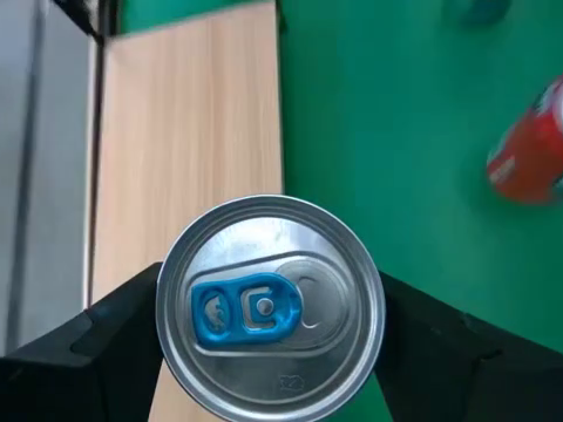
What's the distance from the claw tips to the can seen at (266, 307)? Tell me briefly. Looks like 1.1 inches.
